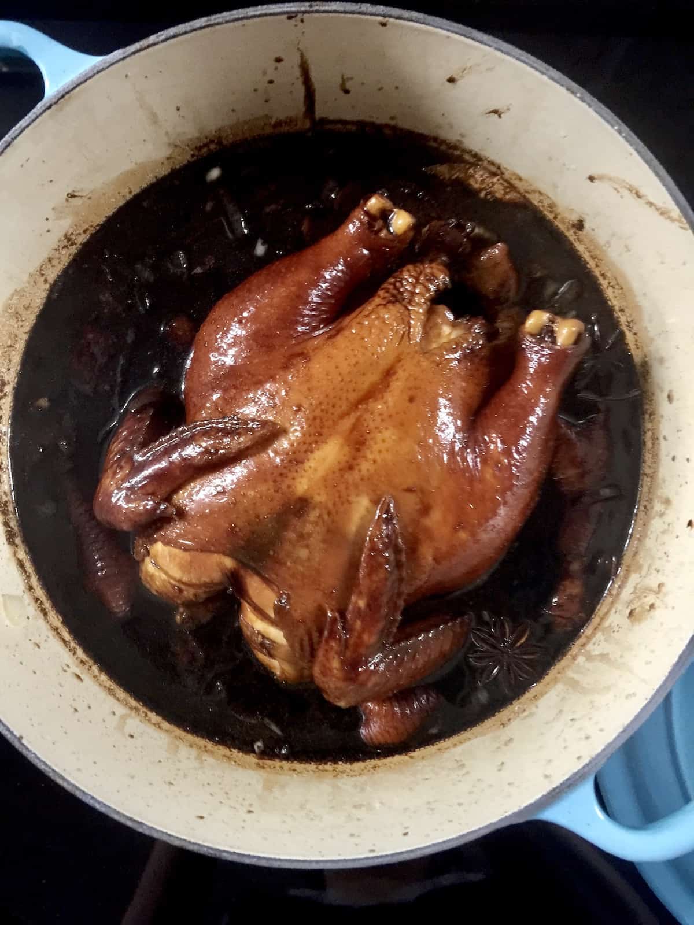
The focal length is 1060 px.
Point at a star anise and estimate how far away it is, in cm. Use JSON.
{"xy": [504, 652], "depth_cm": 42.3}
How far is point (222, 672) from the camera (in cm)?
43.1
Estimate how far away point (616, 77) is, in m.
0.420
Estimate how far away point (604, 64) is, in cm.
41.9
